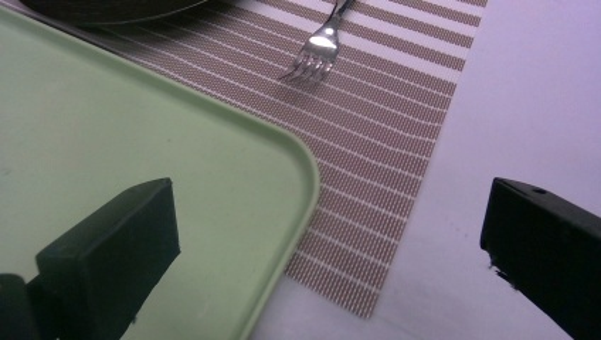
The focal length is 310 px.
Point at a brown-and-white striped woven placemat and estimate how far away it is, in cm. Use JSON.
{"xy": [383, 142], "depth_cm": 17.8}
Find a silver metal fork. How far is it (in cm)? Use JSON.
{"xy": [316, 54], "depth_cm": 20.5}
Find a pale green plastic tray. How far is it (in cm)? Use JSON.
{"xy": [142, 163], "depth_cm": 17.3}
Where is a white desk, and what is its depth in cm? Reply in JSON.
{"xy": [523, 91], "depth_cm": 19.1}
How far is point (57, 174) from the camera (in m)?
0.17
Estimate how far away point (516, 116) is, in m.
0.18
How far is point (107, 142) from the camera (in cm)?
17.9
